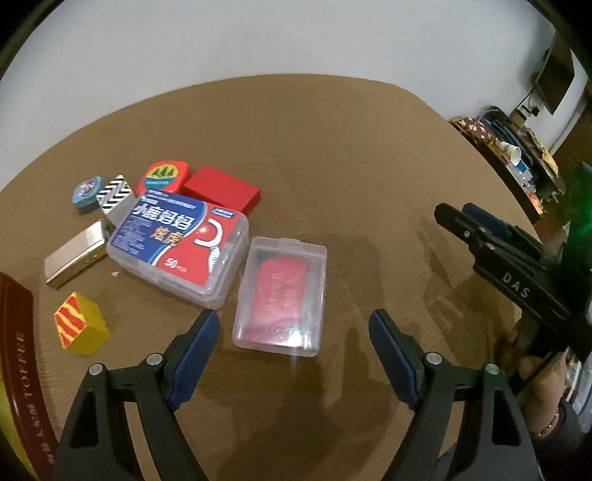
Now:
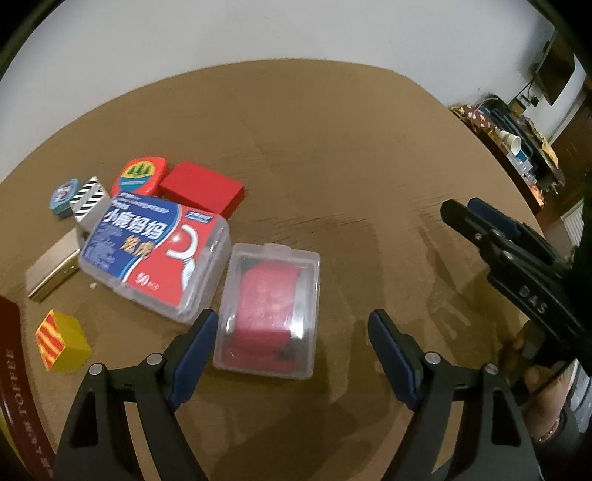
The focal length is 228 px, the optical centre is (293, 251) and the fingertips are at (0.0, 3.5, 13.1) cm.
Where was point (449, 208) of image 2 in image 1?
[442, 211]
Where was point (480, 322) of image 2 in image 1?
[475, 317]
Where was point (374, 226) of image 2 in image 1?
[376, 230]
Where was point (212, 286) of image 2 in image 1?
[231, 274]
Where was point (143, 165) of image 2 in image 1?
[167, 168]
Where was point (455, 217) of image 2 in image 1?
[447, 218]
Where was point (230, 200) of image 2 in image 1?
[249, 201]
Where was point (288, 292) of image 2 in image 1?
[300, 280]
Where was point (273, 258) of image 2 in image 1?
[286, 251]
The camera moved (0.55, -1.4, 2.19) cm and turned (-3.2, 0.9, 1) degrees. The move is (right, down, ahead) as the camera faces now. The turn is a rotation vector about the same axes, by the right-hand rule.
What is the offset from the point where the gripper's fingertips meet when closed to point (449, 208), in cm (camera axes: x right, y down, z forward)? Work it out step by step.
Same point in image 1: (442, 211)
Lens distortion: too large to triangulate
Depth ≈ 14.7 cm
Right of the camera ≈ 12.3 cm
Down from the camera ≈ -3.3 cm
From the fingertips = (right, down, depth) − fingertips = (12.3, -3.3, 14.7) − (0.0, 3.5, 13.1) = (12.3, -6.8, 1.6) cm
If I closed now, would that point be between the fingertips? no
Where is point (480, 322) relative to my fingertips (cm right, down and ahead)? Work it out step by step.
Same point in image 1: (475, 317)
Lens distortion: too large to triangulate
Depth ≈ 16.6 cm
Right of the camera ≈ 19.1 cm
Down from the camera ≈ 7.3 cm
From the fingertips = (right, down, depth) − fingertips = (19.1, 7.3, 16.6) − (0.0, 3.5, 13.1) = (19.1, 3.8, 3.5) cm
If I closed now, would that point be between the fingertips? no
